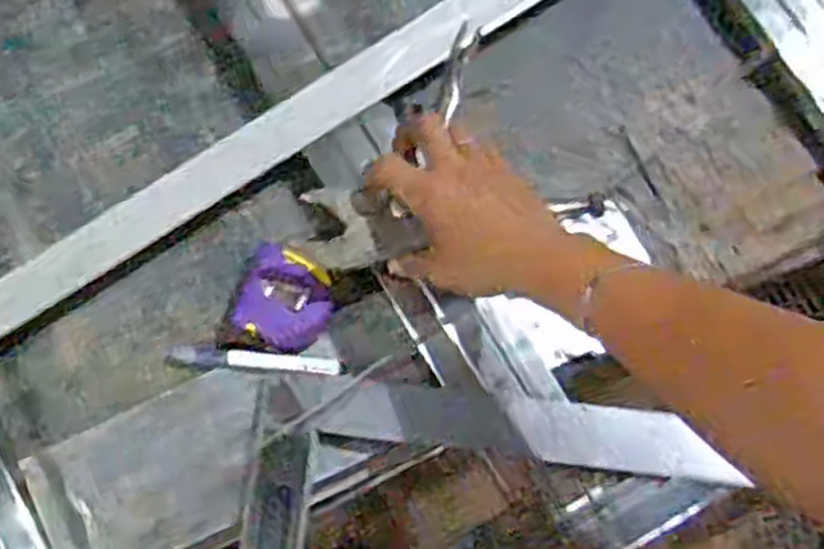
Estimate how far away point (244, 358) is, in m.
0.667
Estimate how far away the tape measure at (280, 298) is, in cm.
66.9
